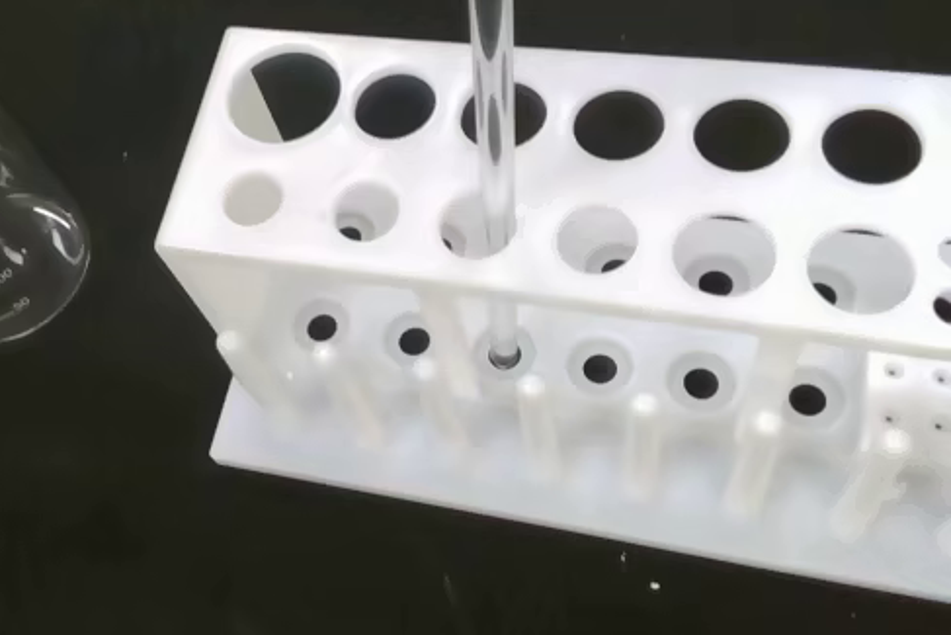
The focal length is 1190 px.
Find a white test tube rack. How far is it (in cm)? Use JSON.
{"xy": [727, 389], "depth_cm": 34.3}
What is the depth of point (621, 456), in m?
0.34
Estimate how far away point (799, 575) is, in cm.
32.3
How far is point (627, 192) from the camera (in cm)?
28.2
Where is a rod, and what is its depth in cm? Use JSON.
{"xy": [496, 139], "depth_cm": 24.8}
